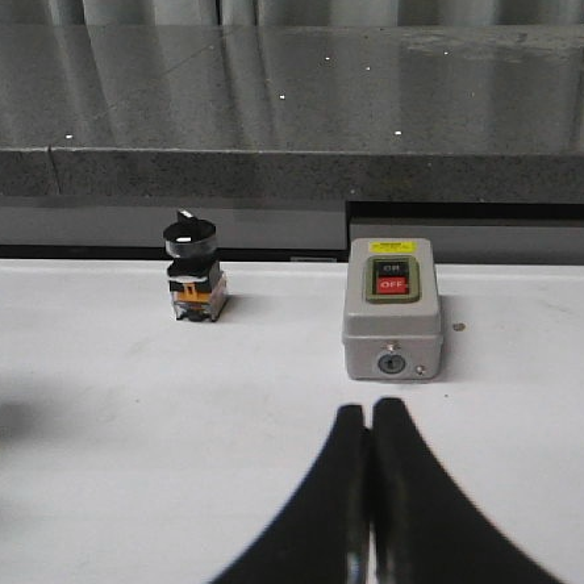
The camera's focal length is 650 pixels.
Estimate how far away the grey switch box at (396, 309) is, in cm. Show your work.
Actual size ~ 5.5 cm
Endpoints: (345, 309), (439, 309)
Size in the image = 439 - 345 = 94 px
Distance = focal length * actual size / size in the image = 650 * 5.5 / 94 = 38.0 cm
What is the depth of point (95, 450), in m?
0.348
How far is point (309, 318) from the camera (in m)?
0.457
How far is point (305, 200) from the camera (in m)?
0.502
